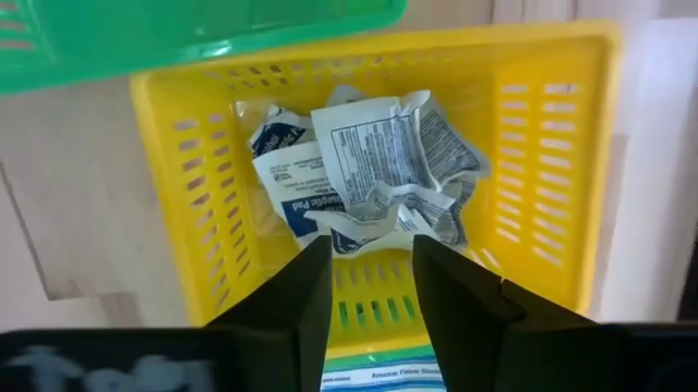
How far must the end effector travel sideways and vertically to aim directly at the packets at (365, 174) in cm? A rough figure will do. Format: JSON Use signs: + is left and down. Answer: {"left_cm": 0, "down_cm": -1}
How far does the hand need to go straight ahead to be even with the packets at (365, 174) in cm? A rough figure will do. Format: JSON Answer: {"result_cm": 5}
